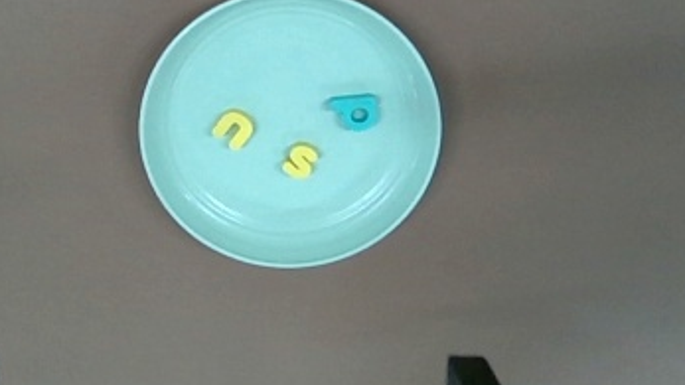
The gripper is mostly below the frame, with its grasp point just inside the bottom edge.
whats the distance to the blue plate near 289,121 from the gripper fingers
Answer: 36.0 cm from the fingertips.
